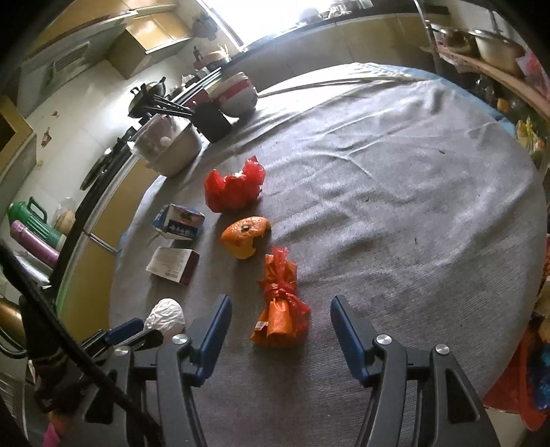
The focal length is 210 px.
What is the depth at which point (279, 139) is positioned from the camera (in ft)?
1.07

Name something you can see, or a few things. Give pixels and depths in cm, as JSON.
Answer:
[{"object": "red plastic bag", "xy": [233, 187], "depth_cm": 23.8}, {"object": "tissue ball", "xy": [164, 314], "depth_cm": 19.3}, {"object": "milk carton", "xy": [180, 222], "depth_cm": 26.4}, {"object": "orange peel", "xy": [244, 236], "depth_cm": 18.9}, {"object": "white carton", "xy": [173, 265], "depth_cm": 25.6}]

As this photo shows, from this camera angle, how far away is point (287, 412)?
120 mm

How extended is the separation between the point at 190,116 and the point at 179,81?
64.34 inches

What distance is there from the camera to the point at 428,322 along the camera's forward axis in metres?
0.11

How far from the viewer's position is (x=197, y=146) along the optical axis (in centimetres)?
49.8

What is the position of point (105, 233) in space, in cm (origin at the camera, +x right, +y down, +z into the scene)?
(-57.2, -2.9, 52.4)

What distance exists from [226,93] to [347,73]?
12.00 inches

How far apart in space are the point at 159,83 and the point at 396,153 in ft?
4.55

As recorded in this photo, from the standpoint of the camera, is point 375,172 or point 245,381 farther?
point 375,172

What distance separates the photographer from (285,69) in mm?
1100

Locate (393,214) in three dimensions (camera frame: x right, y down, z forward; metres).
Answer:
(0.099, -0.024, 0.162)

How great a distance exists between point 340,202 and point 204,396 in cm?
23.2

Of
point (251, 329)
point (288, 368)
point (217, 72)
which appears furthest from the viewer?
point (217, 72)

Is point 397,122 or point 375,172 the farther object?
point 397,122

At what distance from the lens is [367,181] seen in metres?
0.19

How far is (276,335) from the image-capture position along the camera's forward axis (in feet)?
0.41

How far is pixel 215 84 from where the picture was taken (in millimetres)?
1064
